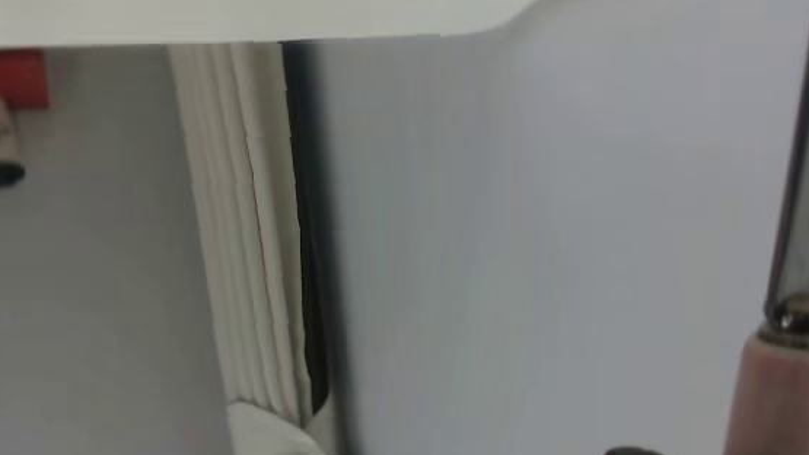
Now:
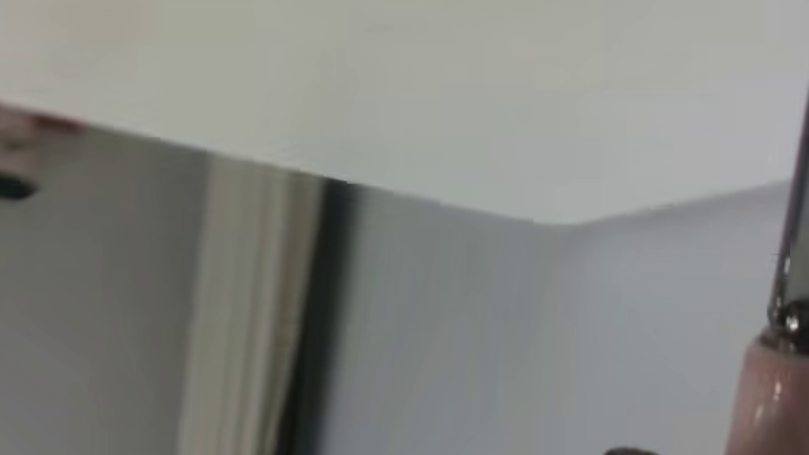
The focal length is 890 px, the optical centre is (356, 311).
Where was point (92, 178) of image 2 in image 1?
[71, 147]
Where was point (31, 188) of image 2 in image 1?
[19, 170]
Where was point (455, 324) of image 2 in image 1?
[427, 161]
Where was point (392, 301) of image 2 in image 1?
[370, 167]
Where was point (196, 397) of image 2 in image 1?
[222, 317]
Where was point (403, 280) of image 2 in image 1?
[374, 145]
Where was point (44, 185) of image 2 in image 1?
[30, 165]
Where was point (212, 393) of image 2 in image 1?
[235, 308]
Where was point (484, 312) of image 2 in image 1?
[448, 139]
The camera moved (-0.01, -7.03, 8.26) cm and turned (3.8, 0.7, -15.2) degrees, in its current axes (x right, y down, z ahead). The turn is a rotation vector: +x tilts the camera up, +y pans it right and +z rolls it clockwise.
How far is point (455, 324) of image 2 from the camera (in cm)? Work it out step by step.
Same point in image 1: (427, 161)
Lens distortion: small
Without the rotation = (427, 161) rotated by (-3.8, -0.7, 15.2) degrees = (444, 243)
Parallax in y = 243 - 324 = -81 px
Pixels from centre = 243 - 311 = -68 px
Depth = (focal length × move down - pixels from centre × move ahead) / parallax = (890 × (-7.03) - (-68) × 8.26) / (-81) = (-6256.7 - (-561.68)) / (-81) = -5695.02 / (-81) = 70.3 cm
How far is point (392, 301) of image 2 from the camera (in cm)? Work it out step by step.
Same point in image 1: (370, 167)
Lens distortion: small
Without the rotation = (370, 167) rotated by (-3.8, -0.7, 15.2) degrees = (388, 234)
Parallax in y = 234 - 301 = -67 px
Pixels from centre = 234 - 311 = -77 px
Depth = (focal length × move down - pixels from centre × move ahead) / parallax = (890 × (-7.03) - (-77) × 8.26) / (-67) = (-6256.7 - (-636.02)) / (-67) = -5620.68 / (-67) = 83.9 cm
